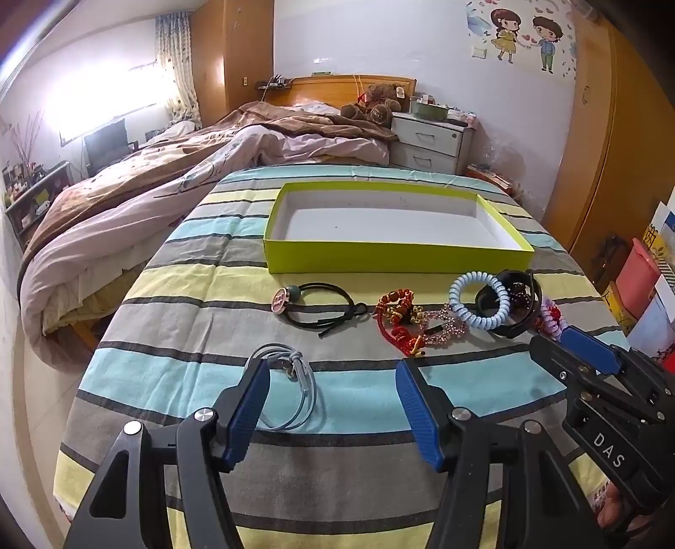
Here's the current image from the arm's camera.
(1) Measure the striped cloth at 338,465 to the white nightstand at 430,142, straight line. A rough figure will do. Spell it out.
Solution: one hundred forty-one centimetres
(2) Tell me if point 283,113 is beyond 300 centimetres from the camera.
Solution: no
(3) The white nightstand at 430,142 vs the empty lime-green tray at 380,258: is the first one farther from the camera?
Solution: yes
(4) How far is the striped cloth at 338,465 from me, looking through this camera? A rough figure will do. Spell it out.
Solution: twelve centimetres
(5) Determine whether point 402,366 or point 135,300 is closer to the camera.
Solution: point 402,366
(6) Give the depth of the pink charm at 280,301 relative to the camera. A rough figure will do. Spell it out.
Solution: nineteen centimetres
